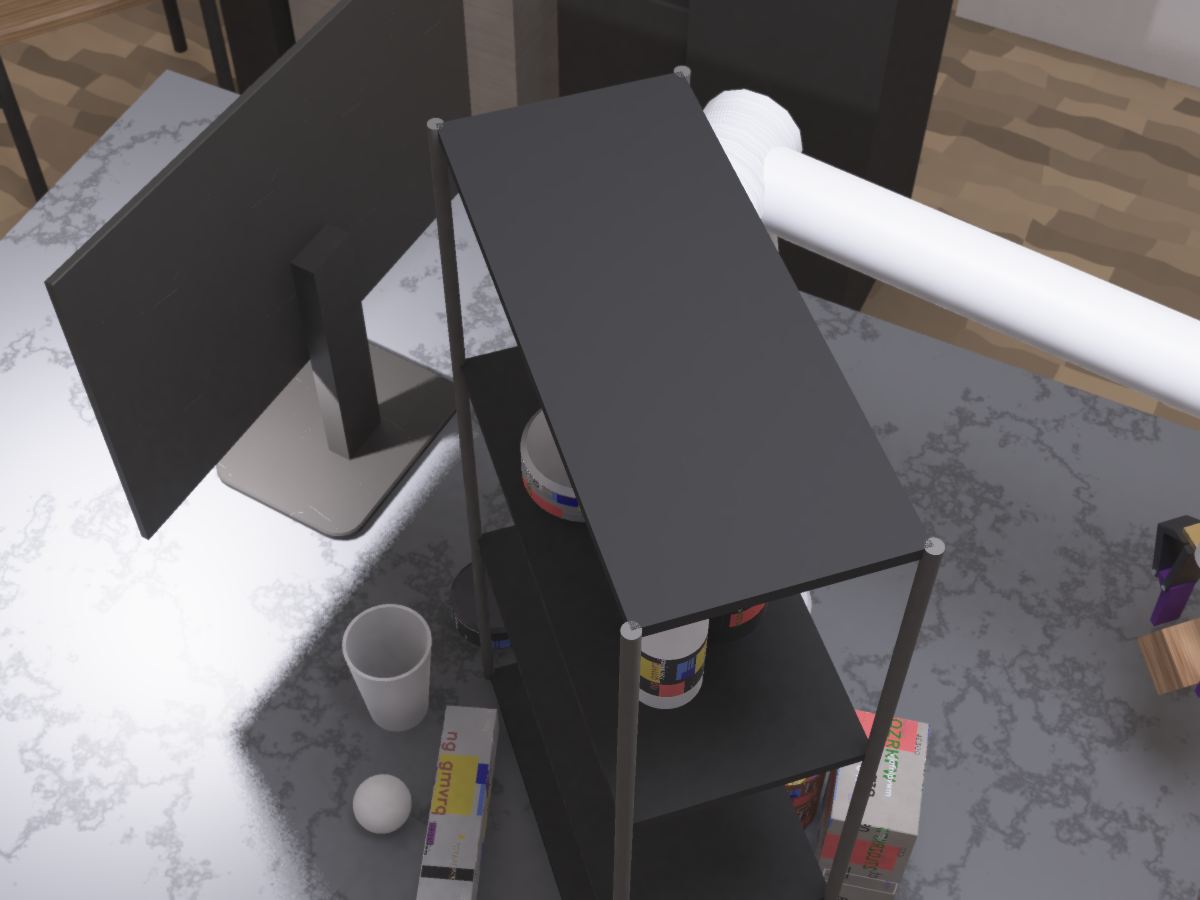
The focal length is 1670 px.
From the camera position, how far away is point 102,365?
1.27 metres

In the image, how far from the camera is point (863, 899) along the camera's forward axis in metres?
1.37

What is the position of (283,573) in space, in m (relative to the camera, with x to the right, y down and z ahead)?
(-0.301, 0.117, 1.589)

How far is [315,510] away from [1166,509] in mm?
831

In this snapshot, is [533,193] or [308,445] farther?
[308,445]

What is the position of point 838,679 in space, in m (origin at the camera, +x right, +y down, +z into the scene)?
(0.145, 0.140, 1.018)

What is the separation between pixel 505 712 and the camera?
149.1cm

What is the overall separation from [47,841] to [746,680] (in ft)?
2.36

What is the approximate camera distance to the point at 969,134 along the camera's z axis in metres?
3.33

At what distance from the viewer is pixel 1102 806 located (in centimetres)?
144.9

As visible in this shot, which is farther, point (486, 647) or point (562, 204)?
point (486, 647)

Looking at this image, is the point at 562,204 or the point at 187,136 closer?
the point at 562,204

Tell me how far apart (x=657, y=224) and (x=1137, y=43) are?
2.76 metres

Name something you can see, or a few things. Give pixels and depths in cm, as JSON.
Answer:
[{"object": "box", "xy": [882, 813], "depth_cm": 126.7}, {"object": "monitor", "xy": [276, 281], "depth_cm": 144.5}]

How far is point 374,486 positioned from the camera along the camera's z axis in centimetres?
163.9

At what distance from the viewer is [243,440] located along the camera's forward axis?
167.2 centimetres

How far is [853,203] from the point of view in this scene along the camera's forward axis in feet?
3.62

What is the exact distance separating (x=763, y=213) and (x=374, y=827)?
2.059 feet
